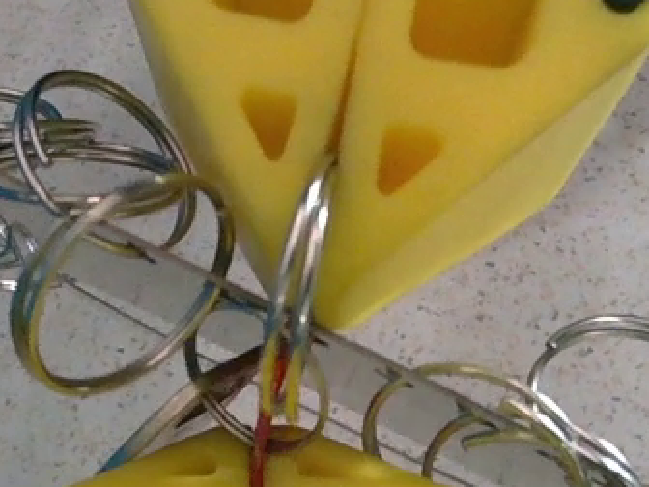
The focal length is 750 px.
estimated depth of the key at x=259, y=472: 7.8 cm.
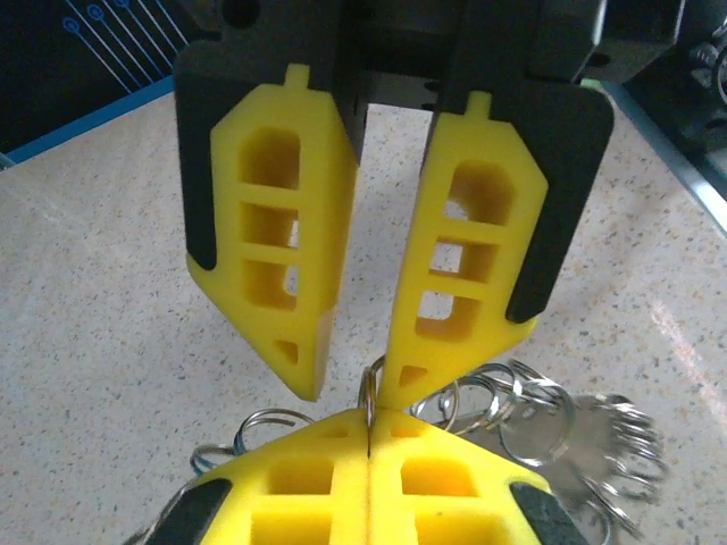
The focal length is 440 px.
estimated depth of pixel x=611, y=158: 26.5 cm.
